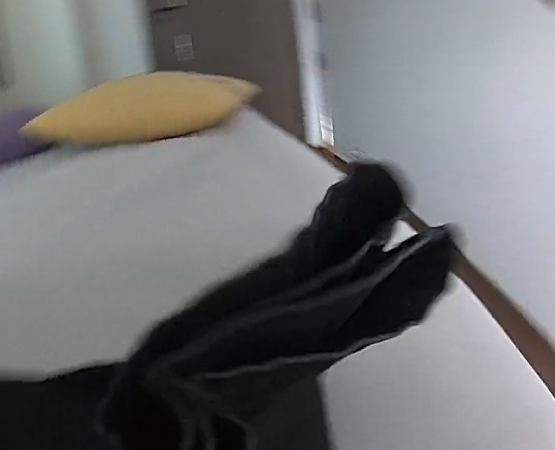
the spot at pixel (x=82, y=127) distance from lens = 89cm
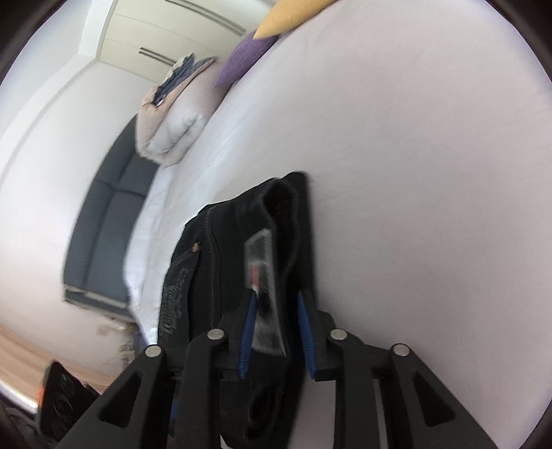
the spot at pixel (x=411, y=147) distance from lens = 10cm
